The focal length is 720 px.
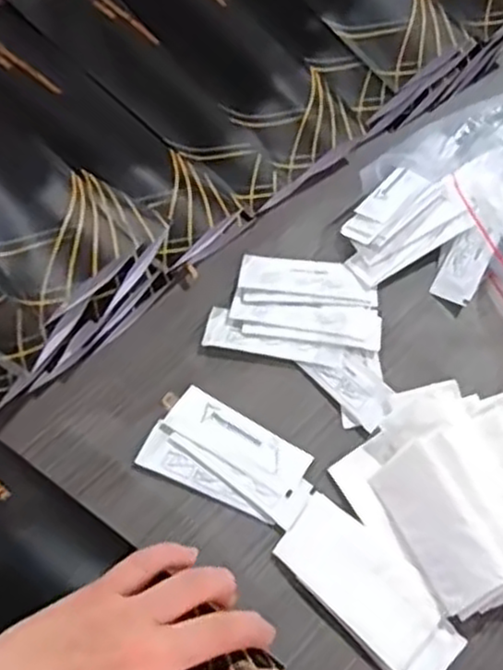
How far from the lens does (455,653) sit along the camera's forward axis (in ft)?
1.377

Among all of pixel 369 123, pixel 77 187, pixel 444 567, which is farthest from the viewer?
pixel 369 123

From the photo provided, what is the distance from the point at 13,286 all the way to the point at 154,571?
189 mm

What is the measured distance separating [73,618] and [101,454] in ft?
0.431

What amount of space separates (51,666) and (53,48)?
45.8 cm

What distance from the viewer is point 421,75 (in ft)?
1.675

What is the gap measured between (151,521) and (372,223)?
0.781ft

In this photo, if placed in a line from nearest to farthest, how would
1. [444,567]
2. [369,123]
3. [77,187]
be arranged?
[444,567]
[77,187]
[369,123]

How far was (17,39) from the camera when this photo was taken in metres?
0.584

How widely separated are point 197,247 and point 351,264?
0.107 meters

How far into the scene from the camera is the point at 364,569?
17.24 inches

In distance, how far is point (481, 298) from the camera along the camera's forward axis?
19.38 inches

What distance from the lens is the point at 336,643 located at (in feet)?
1.413

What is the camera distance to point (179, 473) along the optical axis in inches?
18.31

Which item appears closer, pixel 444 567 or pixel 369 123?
pixel 444 567

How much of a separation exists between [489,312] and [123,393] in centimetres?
25.2

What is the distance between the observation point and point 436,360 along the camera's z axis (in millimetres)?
480

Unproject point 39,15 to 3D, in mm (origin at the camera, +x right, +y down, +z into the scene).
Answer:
(-166, -260, 596)

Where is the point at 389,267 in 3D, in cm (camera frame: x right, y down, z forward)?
(10.0, -4.8, 49.5)

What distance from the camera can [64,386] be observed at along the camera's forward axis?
48.9 cm

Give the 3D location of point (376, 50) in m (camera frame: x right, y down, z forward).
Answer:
(0.096, -0.217, 0.521)
